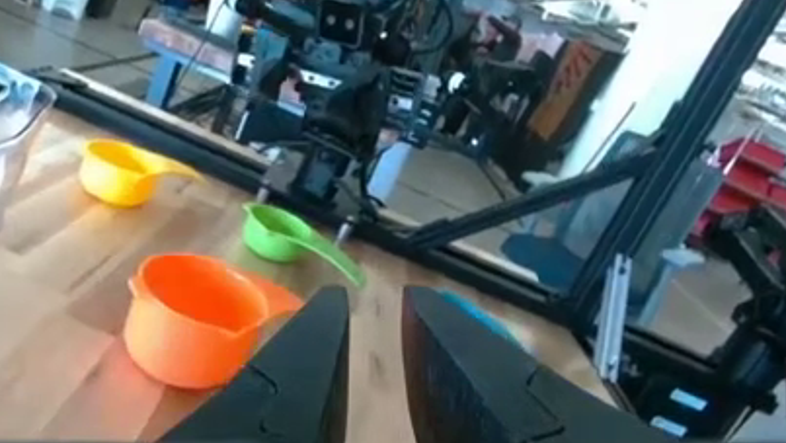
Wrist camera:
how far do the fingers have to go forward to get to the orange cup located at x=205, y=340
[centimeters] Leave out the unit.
22.5

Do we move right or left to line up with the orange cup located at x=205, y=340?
left

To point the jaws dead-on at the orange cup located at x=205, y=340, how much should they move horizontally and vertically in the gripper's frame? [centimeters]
8.1 left; 14.5 down

